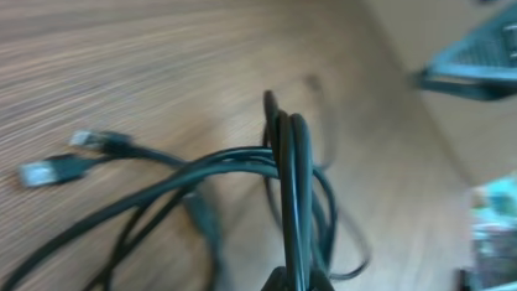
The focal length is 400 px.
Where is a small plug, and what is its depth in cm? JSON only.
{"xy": [63, 169], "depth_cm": 21.1}
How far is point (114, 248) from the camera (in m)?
0.218
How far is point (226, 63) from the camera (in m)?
0.371
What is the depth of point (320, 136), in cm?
45.3
